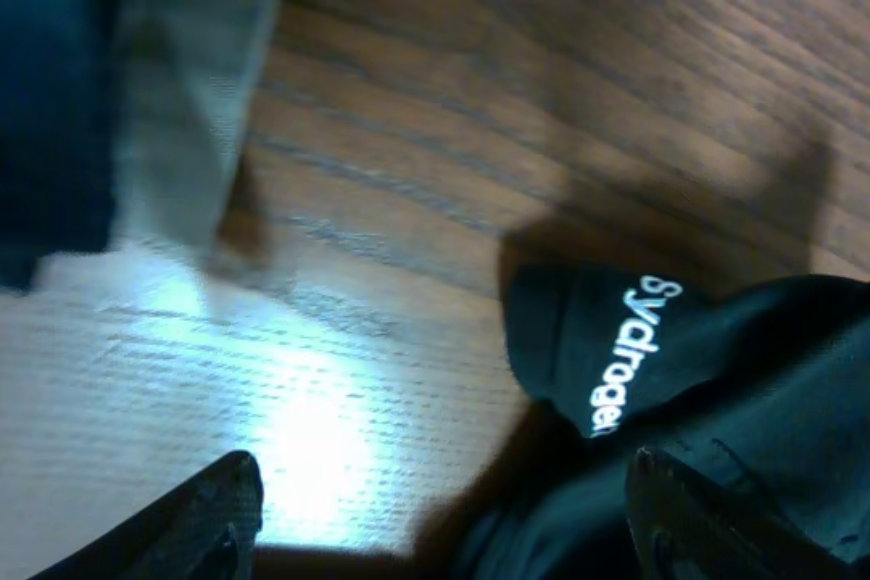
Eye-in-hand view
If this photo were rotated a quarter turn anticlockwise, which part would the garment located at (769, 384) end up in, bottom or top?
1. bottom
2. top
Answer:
2
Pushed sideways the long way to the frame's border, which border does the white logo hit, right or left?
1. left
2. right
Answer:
1
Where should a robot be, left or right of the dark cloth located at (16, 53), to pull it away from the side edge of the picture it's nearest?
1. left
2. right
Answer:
2
